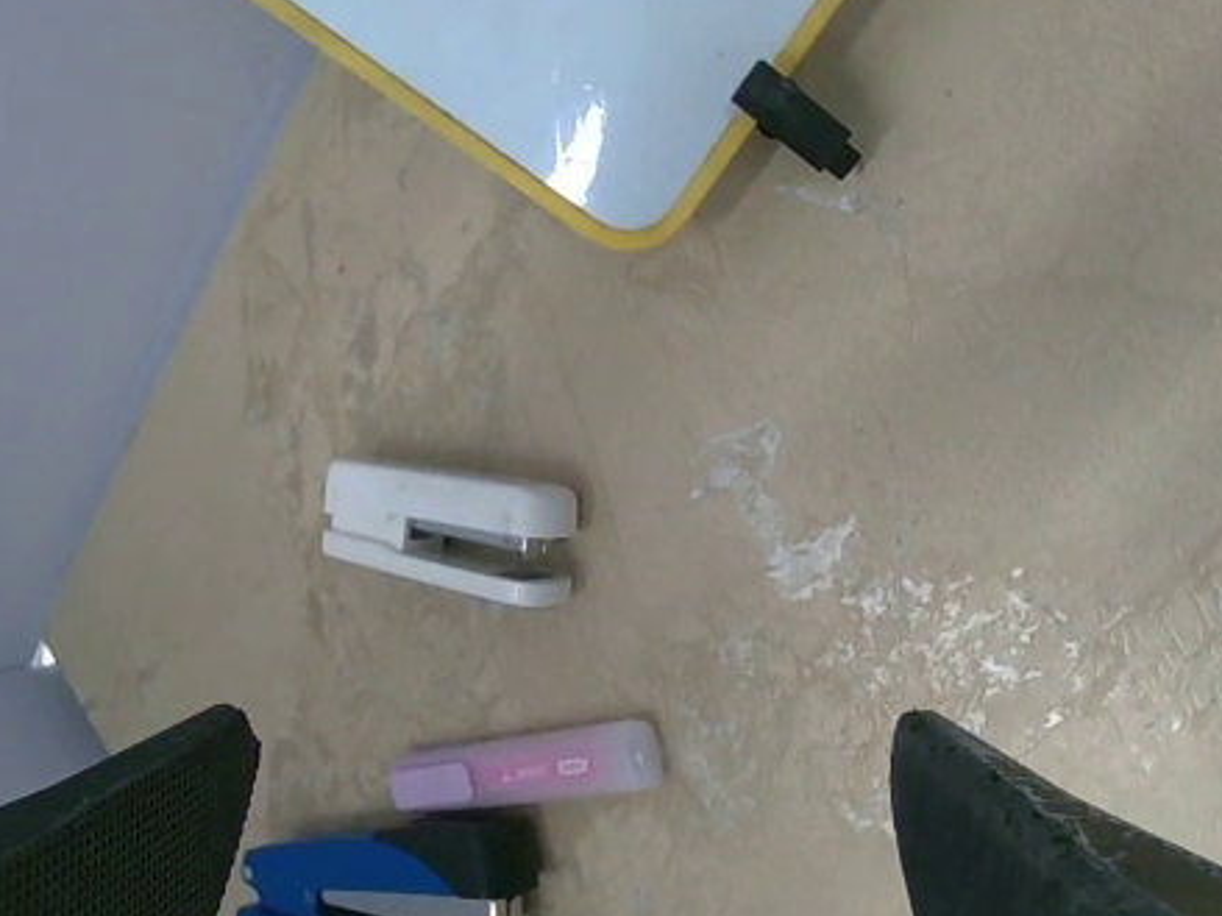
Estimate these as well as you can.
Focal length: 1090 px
Input: Determine the physical width of the slim pink bar @ (527, 769). I need it in mm. Tell me briefly.
Output: Roughly 24 mm.
Input: Kindly provide the distance between the blue-and-black stapler @ (396, 911) and the white stapler @ (452, 533). I need it in mm. Tell me briefly.
Output: My estimate is 149 mm.
Input: distance camera the white stapler @ (452, 533)
I need it in mm. Tell me briefly.
Output: That's 378 mm.
